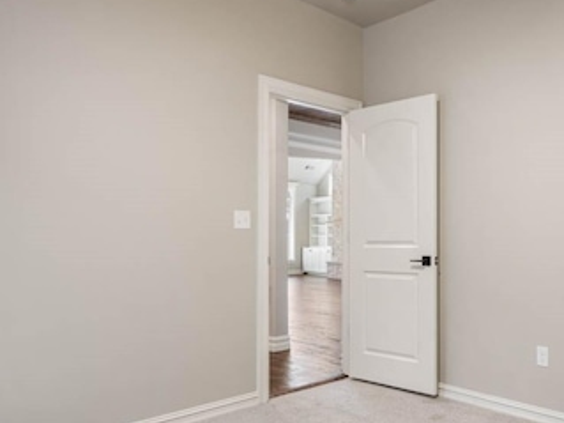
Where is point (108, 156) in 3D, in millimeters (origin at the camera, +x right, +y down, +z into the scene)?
(-900, -286, 2912)

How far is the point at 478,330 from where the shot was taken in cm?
313

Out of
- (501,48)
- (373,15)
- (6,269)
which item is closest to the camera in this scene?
(6,269)

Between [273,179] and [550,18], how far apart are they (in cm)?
271

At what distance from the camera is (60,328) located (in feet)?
8.93

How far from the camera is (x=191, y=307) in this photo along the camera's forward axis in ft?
10.3

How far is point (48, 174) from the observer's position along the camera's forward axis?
8.96 ft

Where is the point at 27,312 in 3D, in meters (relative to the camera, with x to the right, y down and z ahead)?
(-1.20, 0.50, 2.64)

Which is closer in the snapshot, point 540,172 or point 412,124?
point 540,172

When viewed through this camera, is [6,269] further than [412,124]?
No

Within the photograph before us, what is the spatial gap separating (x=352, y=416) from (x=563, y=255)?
1.61m

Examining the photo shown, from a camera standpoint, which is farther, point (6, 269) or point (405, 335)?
point (405, 335)

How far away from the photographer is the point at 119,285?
9.53ft

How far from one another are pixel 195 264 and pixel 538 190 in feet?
7.07

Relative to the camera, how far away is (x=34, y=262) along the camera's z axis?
8.78 feet

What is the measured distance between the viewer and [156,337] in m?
3.01

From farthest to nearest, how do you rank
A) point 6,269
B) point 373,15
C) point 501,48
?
point 373,15 → point 501,48 → point 6,269

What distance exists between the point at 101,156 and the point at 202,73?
818 mm

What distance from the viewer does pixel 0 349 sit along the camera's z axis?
2.57 meters

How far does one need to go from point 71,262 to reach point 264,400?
150cm

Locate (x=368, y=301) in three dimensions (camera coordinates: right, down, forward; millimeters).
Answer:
(678, 695, 3723)

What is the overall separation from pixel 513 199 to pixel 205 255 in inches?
77.7

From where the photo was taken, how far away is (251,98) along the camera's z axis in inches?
136
